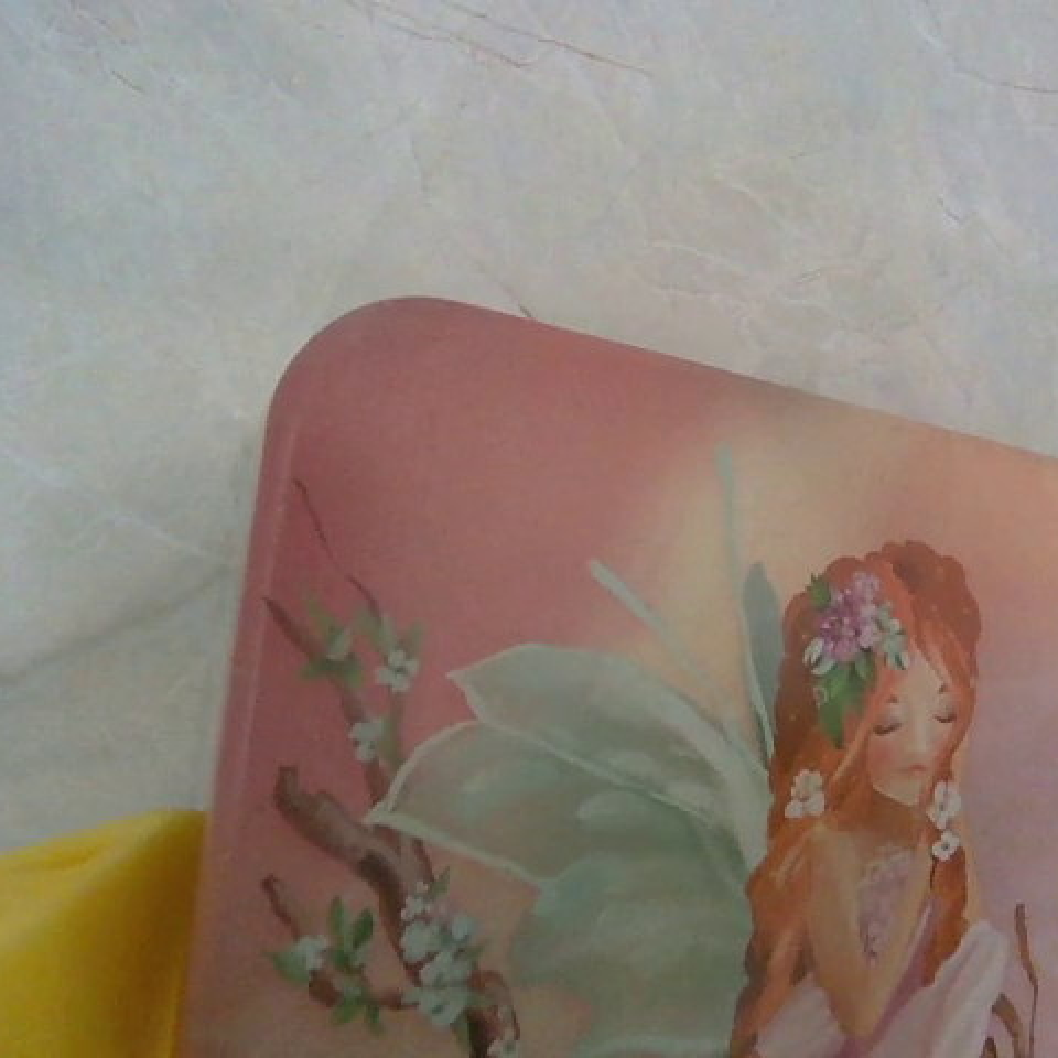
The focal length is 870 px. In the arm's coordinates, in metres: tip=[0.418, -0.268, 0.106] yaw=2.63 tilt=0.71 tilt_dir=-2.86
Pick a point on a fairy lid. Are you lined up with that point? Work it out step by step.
Fairy lid: at (618, 662)
Spot straight below the gripper: (656, 859)
Gap right in the picture: about -0.005 m
Gap up in the picture: about 0.021 m
Picture right, in the arm's axes = (cos(yaw), sin(yaw)) = (cos(2.63), sin(2.63)) = (-0.872, 0.490)
Picture up, in the arm's axes = (-sin(yaw), cos(yaw)) = (-0.490, -0.872)
Move = gap right * picture right + gap up * picture up = -0.005 * (-0.872, 0.490) + 0.021 * (-0.490, -0.872) = (-0.006, -0.021) m
Goal = tip + move = (0.418, -0.268) + (-0.006, -0.021) = (0.412, -0.289) m
Distance to move = sqrt((-0.006)^2 + (-0.021)^2) = 0.022 m
Lined up (within 0.02 m)? 0.022 >= 0.02, so no
